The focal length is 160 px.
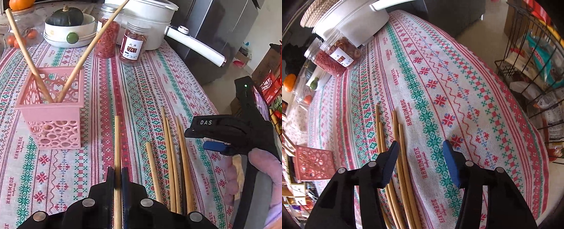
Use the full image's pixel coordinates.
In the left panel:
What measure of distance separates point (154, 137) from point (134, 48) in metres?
0.227

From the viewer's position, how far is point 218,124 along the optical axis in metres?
0.181

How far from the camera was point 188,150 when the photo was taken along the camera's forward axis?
0.941 ft

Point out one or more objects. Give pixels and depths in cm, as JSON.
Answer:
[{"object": "pink holder", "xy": [53, 120], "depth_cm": 16.0}]

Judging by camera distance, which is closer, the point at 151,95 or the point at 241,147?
the point at 241,147

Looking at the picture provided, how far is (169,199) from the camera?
0.698 ft

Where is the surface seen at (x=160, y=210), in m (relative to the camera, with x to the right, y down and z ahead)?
(0.011, 0.045, 0.065)

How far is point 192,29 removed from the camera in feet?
1.812

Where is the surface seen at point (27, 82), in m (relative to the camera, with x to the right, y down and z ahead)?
(-0.136, -0.044, 0.153)

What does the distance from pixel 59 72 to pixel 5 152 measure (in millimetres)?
154

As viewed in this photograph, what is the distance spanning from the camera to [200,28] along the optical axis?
52.7 cm

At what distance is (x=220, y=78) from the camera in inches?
54.85

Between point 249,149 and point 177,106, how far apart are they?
0.230 metres

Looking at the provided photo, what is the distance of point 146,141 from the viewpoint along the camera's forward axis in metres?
0.272

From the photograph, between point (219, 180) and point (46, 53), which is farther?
point (46, 53)

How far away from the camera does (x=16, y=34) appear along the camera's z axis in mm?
139

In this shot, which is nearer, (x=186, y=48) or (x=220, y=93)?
(x=186, y=48)

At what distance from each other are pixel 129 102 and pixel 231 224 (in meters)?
0.318
